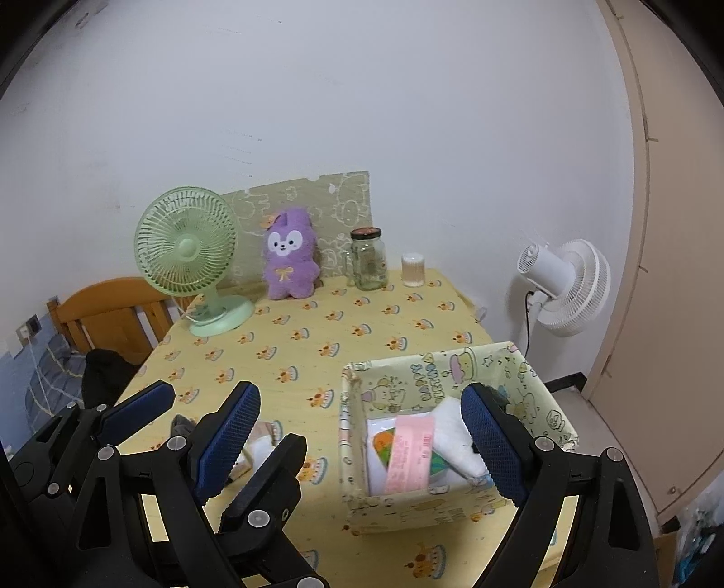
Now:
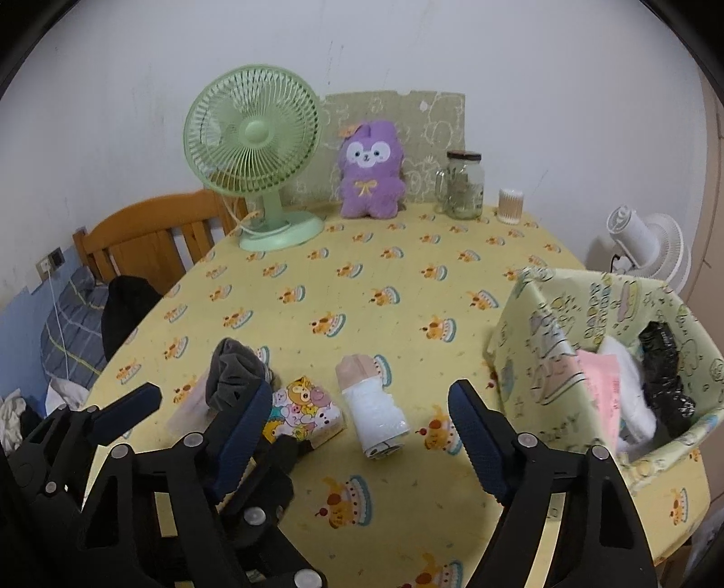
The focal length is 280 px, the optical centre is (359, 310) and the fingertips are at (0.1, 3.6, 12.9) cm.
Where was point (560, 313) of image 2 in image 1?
[389, 388]
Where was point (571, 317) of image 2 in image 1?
[400, 389]
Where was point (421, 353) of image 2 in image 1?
[305, 417]
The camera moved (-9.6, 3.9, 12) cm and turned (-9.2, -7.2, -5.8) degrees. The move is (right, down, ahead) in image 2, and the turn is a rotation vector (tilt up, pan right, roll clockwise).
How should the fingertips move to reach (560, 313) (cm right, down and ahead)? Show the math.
In image 1: (389, 388)
Lens distortion: too large to triangulate
Depth by eye ≈ 17.9 cm
Right of the camera ≈ 15.9 cm
Down from the camera ≈ 0.2 cm
Offset = (right, down, depth) − fingertips = (15.9, 0.2, 17.9) − (0.1, 3.6, 12.9) = (15.8, -3.4, 5.0) cm
Between the fingers? no
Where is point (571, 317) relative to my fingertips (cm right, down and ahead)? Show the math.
In image 1: (400, 389)
Lens distortion: too large to triangulate
Depth by eye ≈ 17.9 cm
Right of the camera ≈ 17.2 cm
Down from the camera ≈ 0.6 cm
Offset = (right, down, depth) − fingertips = (17.2, 0.6, 17.9) − (0.1, 3.6, 12.9) = (17.1, -3.0, 5.0) cm
Between the fingers? no
